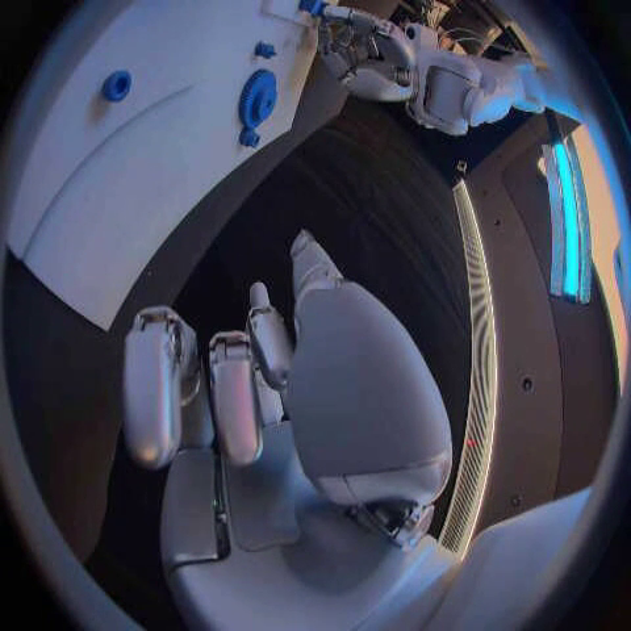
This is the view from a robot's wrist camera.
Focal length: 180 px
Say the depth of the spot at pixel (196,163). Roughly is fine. About 13 centimetres.
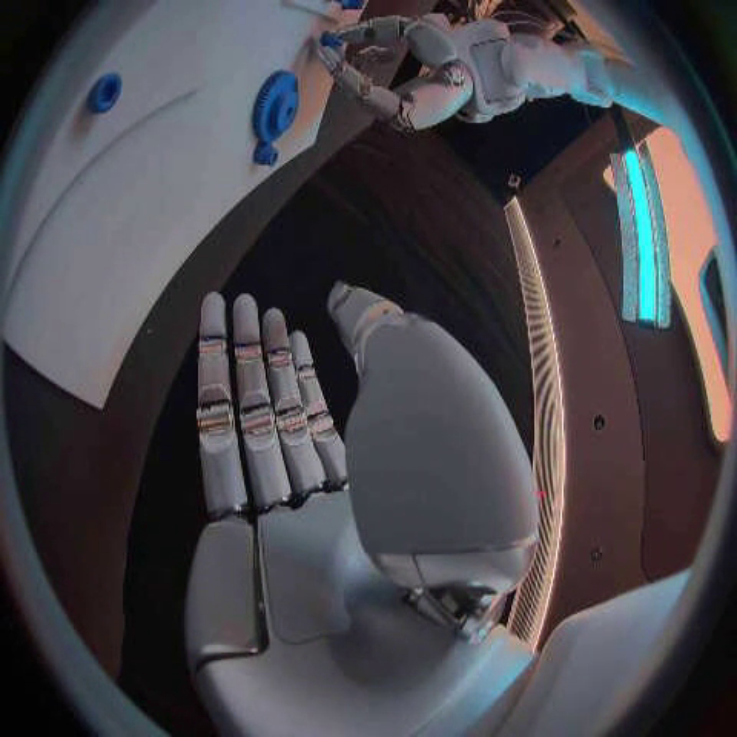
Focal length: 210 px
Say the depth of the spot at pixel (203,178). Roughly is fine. About 11 centimetres.
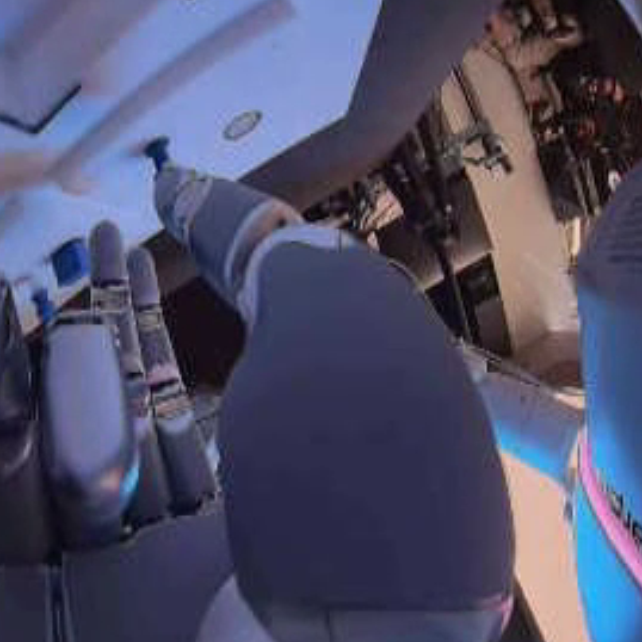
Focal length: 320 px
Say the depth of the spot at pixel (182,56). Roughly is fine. About 9 centimetres.
